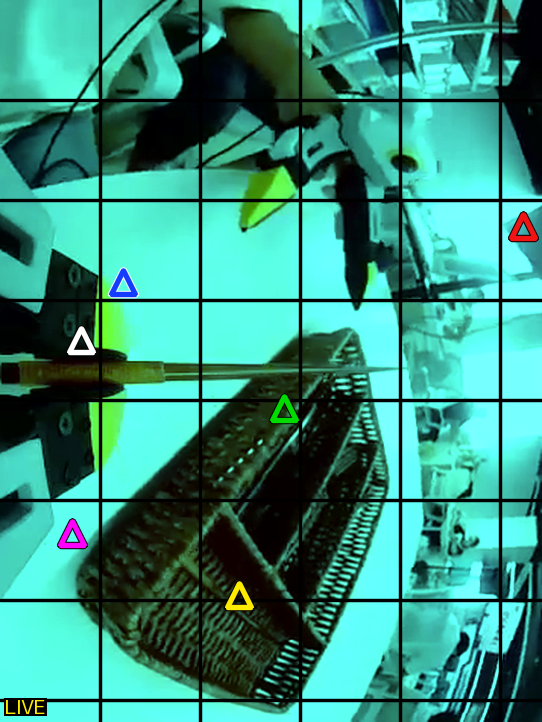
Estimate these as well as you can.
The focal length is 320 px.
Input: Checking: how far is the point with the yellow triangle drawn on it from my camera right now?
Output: about 21.0 cm
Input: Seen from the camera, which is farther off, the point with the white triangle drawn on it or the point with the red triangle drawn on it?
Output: the point with the red triangle drawn on it
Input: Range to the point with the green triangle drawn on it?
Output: about 22.4 cm
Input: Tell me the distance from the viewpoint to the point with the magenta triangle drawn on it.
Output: about 12.7 cm
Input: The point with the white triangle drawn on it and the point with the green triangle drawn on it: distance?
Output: about 16.5 cm
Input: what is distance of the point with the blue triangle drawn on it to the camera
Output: about 17.6 cm
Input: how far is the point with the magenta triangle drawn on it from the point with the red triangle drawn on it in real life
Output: about 126.2 cm
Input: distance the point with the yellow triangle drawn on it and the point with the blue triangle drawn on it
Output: about 24.8 cm
